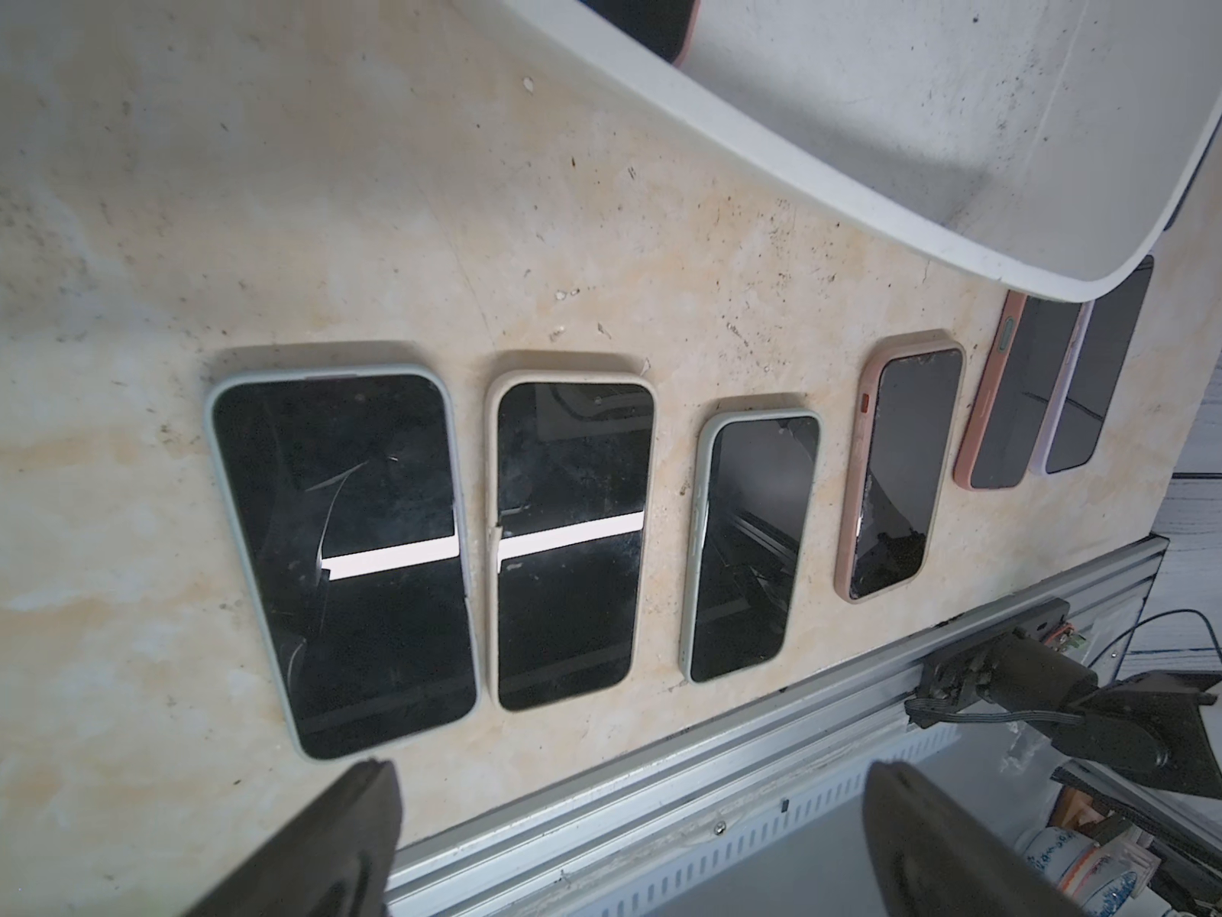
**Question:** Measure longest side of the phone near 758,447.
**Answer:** 5.7 inches.

